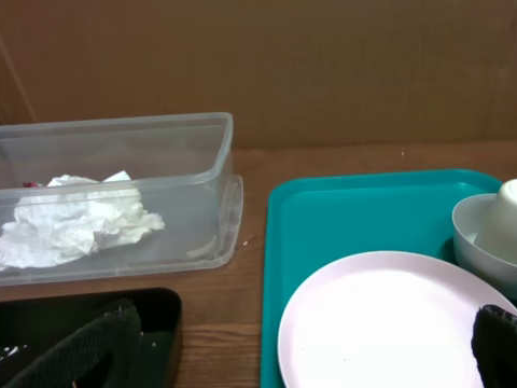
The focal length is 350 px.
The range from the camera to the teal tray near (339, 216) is 423 mm.
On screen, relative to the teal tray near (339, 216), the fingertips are lower.
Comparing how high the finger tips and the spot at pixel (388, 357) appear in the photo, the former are higher.
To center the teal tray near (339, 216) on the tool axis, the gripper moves 38 mm to the right and 137 mm down.
